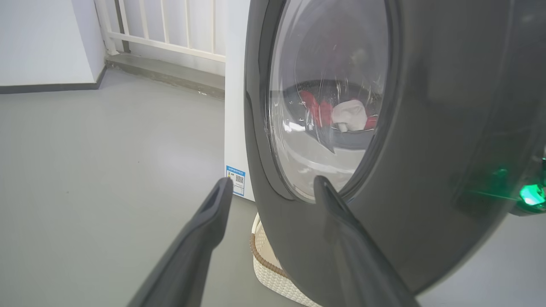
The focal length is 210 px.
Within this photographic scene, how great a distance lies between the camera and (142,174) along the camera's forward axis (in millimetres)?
770

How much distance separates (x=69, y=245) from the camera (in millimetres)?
523

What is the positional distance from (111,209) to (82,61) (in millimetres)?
1166

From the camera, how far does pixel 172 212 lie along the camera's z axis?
65.7 cm

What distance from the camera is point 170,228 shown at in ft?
2.000

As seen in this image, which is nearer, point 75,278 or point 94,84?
point 75,278

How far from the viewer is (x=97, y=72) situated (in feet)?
4.344

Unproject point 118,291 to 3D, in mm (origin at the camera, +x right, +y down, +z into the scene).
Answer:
(-359, 295, 461)

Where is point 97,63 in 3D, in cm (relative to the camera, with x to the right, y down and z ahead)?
(-117.4, -67.4, 132.7)

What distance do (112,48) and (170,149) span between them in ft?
3.820

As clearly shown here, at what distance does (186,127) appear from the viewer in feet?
3.549

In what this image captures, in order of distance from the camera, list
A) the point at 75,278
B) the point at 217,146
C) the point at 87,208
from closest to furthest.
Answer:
1. the point at 75,278
2. the point at 87,208
3. the point at 217,146

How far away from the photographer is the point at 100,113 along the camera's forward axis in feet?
3.580

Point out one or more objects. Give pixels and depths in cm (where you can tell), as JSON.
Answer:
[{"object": "blue label", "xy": [235, 181]}, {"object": "white railing", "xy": [177, 47], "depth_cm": 135.7}, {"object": "glass", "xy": [341, 115]}]

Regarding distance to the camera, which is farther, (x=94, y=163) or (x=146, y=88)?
(x=146, y=88)

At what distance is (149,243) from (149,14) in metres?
1.459

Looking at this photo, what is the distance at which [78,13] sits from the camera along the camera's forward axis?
1.098 m

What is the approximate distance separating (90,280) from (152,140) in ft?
2.068
